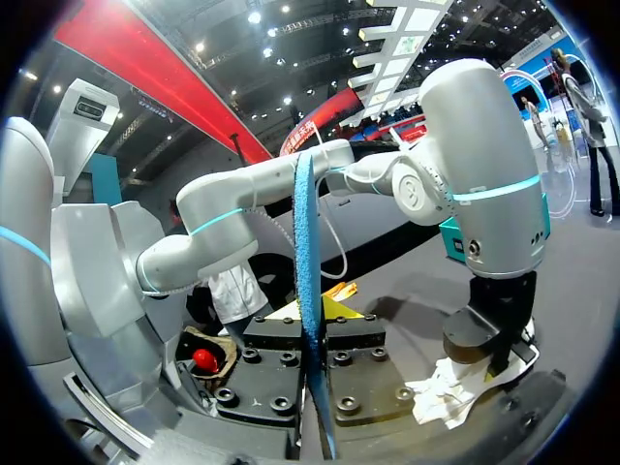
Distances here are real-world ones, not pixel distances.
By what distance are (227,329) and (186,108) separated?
5.839m

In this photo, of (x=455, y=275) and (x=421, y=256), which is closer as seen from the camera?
(x=455, y=275)

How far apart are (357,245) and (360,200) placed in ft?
1.956

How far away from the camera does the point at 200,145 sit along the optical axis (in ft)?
20.198

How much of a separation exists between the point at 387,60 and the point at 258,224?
7175mm

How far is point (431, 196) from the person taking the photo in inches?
7.88

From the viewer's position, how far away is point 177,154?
232.96 inches

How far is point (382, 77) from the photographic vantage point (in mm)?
5939

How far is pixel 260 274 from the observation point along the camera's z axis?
2.679 metres

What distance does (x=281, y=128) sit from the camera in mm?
6916

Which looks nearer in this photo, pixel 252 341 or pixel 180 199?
pixel 252 341

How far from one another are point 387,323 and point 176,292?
1.898ft

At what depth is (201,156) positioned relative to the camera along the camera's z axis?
6156mm

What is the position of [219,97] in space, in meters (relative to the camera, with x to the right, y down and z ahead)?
(-2.699, -3.676, 4.714)

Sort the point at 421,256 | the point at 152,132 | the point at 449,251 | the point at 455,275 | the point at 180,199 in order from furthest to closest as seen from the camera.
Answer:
the point at 152,132 → the point at 421,256 → the point at 449,251 → the point at 455,275 → the point at 180,199

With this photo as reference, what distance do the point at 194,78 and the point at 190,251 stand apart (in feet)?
18.831

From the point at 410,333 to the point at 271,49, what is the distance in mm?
6337

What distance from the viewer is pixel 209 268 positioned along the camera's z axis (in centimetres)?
35.0

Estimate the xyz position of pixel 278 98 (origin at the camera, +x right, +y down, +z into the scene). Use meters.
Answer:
(-1.142, -4.249, 5.979)

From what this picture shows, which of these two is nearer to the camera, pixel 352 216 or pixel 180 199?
pixel 180 199

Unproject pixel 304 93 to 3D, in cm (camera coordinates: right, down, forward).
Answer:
(-26.1, -449.8, 608.4)

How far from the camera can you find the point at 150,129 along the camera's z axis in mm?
4219

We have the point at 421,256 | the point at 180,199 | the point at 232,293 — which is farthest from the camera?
the point at 232,293
